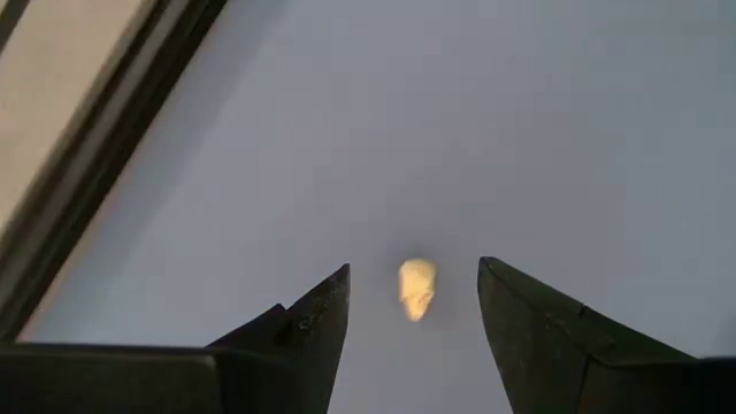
does point <260, 119> exceed 76 mm in distance from the camera
(Y/N)

Y

In this picture, how far from the camera is point <336, 53> in millimeters?

168 mm

what's the real distance point <336, 53> to point <478, 234>
(in millimeters)

103 mm

distance from camera to point <478, 234> in millimeters?

160 mm

How far is it from point <420, 271> over to point <59, 291> in millimeters?

175 mm

What is the depth value of point <266, 35> in millimeters?

172 mm

Which is the far one, point <420, 271> or point <59, 291>?

point <59, 291>

What's the depth of point <280, 252> in this frame in millimeters?

169 mm

